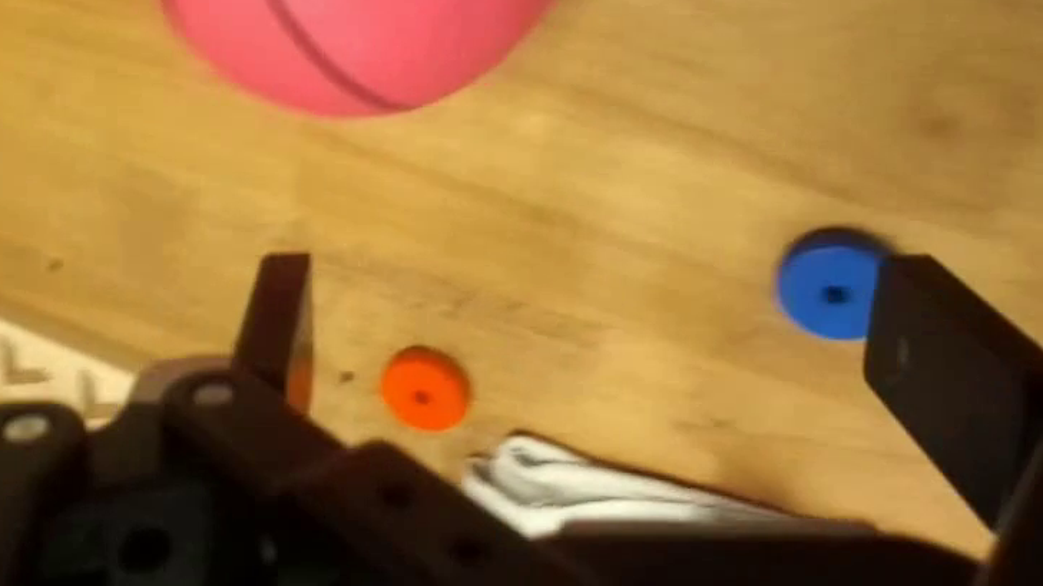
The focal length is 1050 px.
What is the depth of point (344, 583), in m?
0.09
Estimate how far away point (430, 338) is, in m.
0.43
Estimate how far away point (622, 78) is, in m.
0.34
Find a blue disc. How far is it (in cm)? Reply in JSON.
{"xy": [831, 284], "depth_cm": 33.6}
